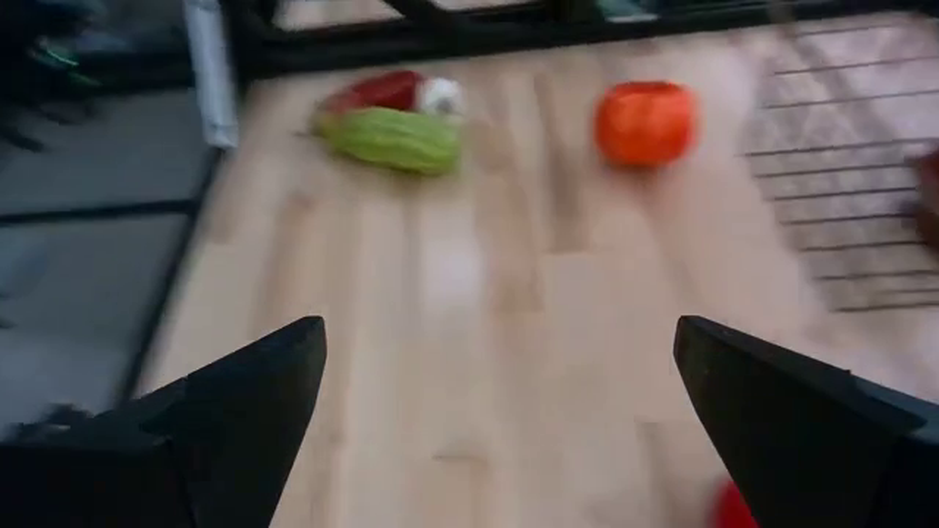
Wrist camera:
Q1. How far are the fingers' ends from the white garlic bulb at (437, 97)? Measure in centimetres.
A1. 35.3 cm.

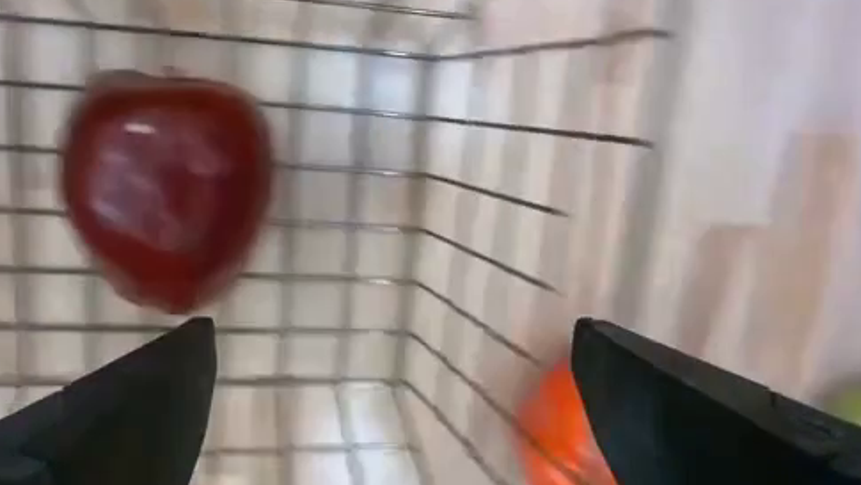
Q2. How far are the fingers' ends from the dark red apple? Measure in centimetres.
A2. 10.1 cm.

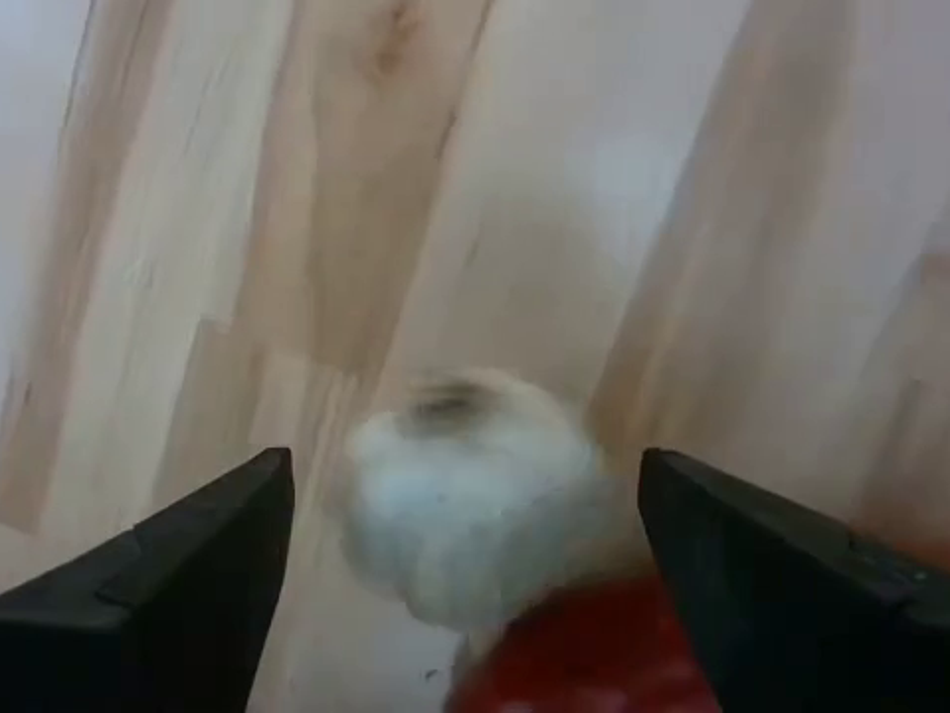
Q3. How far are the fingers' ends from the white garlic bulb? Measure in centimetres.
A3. 2.0 cm.

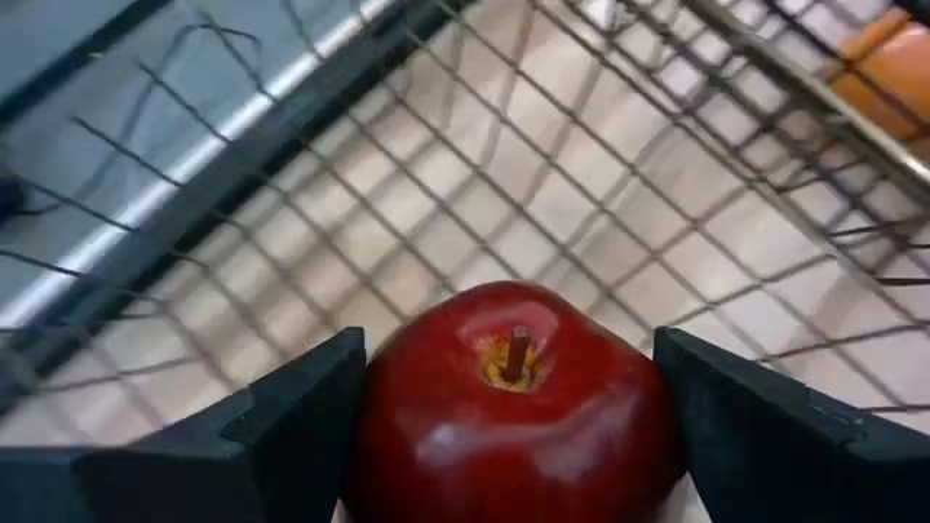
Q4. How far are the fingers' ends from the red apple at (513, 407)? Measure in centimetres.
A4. 2.7 cm.

